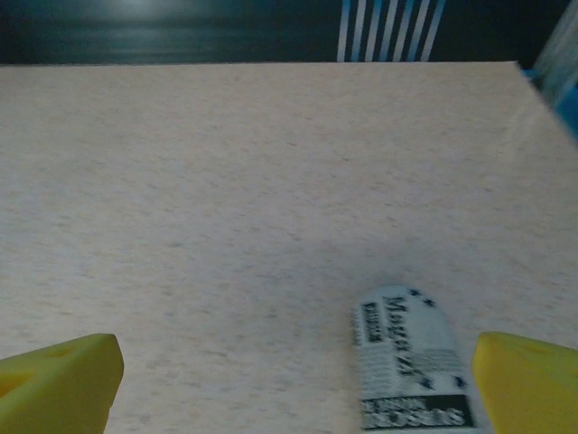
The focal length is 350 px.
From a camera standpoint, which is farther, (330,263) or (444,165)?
(444,165)

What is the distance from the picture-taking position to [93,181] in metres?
0.34

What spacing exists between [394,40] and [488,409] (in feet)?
1.49

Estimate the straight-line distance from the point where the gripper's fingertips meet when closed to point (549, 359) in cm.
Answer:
5.7

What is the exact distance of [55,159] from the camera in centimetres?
35.6

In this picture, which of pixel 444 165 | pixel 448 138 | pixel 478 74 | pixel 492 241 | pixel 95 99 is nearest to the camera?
pixel 492 241

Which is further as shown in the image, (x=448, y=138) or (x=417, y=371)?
(x=448, y=138)

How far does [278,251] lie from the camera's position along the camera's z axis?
0.29m

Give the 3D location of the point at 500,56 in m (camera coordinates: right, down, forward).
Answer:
(0.275, -0.214, 0.457)

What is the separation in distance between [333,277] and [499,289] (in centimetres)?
12.7

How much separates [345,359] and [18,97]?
1.557 feet

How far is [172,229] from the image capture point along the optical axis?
0.30 m

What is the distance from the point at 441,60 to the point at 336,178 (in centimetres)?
26.2

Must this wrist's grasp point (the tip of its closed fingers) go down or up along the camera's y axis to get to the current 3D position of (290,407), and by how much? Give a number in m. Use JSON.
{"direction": "down", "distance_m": 0.082}

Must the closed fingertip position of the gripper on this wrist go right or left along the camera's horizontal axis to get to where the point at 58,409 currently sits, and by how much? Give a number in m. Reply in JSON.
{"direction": "left", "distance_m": 0.049}

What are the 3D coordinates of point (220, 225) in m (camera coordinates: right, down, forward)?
(-0.060, 0.004, 0.306)

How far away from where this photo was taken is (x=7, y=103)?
0.41 metres

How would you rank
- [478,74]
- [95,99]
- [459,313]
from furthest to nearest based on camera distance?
1. [478,74]
2. [95,99]
3. [459,313]

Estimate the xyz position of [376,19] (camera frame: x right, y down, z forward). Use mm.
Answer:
(103, -242, 423)

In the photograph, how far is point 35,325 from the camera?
0.25 meters

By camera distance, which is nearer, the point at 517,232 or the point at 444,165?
the point at 517,232

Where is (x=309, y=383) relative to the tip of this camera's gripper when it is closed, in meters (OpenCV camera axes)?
(0.011, 0.071, 0.136)

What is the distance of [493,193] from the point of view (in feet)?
1.06

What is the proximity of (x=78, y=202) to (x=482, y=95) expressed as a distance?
45.4 centimetres

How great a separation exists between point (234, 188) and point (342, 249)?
11.6 cm

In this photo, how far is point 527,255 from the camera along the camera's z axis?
285 millimetres

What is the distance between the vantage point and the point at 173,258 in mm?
286
